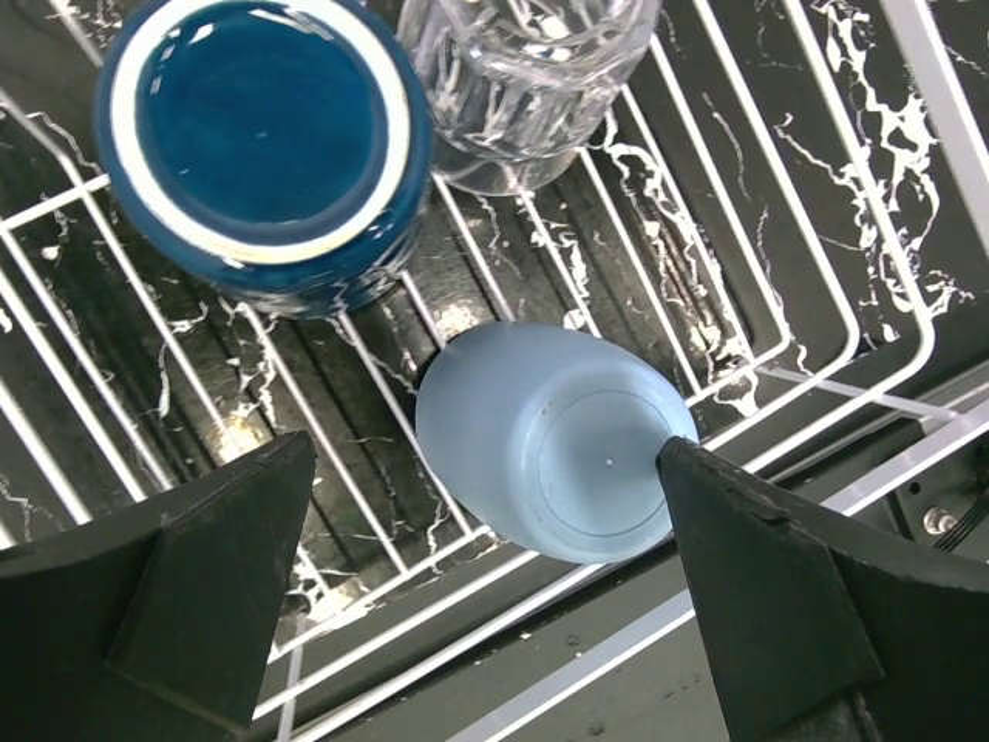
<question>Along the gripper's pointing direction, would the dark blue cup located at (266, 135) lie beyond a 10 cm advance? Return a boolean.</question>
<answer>false</answer>
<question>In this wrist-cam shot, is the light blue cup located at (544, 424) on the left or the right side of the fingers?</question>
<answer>right</answer>
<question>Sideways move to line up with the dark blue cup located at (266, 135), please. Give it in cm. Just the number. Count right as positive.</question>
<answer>-5.7</answer>
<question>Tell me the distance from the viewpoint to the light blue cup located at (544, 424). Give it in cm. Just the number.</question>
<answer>14.7</answer>
